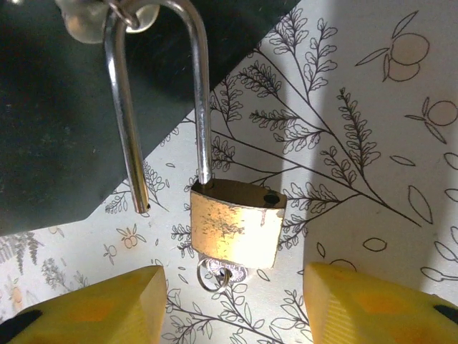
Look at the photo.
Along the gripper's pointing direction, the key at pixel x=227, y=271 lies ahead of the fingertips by 0.013 metres.
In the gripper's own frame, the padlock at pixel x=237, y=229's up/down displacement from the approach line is 0.020 metres up.
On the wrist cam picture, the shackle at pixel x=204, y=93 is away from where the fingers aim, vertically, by 0.059 metres up.
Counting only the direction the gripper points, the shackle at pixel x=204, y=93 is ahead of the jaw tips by 0.008 metres.
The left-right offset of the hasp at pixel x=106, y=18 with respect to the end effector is 0.027 metres left.
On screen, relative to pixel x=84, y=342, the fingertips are higher.
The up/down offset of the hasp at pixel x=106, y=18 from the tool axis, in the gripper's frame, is 0.076 metres up.
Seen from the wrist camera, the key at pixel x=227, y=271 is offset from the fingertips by 0.002 metres left.
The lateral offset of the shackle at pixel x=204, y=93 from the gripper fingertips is 0.008 metres left.
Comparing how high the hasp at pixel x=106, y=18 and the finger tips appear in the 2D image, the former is higher.
